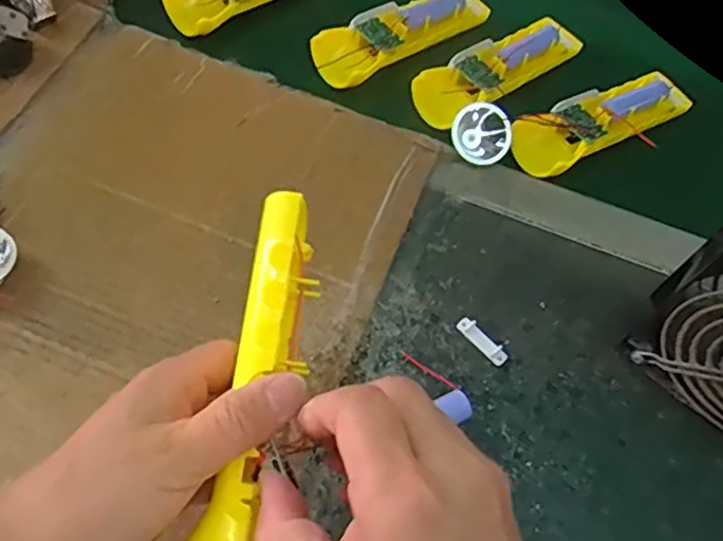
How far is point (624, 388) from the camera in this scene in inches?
15.62

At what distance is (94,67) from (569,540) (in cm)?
42.9

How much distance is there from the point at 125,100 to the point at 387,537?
1.203ft

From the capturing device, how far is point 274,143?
451 mm

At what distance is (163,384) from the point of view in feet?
0.835

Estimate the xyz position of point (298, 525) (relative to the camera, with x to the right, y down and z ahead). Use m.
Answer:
(-0.021, 0.086, 0.220)

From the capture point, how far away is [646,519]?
0.364 metres

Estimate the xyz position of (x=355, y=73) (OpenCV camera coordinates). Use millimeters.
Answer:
(-4, -142, 474)

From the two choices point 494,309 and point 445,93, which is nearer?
point 494,309

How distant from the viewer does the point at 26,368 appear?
365 mm

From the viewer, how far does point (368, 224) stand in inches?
16.80

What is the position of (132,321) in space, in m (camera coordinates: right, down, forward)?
(-0.134, 0.030, 0.385)

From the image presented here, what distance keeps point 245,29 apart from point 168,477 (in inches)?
18.23

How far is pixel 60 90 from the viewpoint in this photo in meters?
0.447

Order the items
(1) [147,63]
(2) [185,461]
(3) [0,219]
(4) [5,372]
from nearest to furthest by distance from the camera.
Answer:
(2) [185,461], (4) [5,372], (3) [0,219], (1) [147,63]

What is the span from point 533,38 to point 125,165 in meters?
0.309

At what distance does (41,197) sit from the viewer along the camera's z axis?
412 millimetres

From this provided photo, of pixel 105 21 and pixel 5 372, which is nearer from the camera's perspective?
pixel 5 372

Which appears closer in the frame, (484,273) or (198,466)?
(198,466)

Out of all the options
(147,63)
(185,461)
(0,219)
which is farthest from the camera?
(147,63)

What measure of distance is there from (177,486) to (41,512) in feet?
0.141

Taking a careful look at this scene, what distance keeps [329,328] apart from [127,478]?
0.185 metres

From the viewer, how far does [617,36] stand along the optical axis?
0.596 m
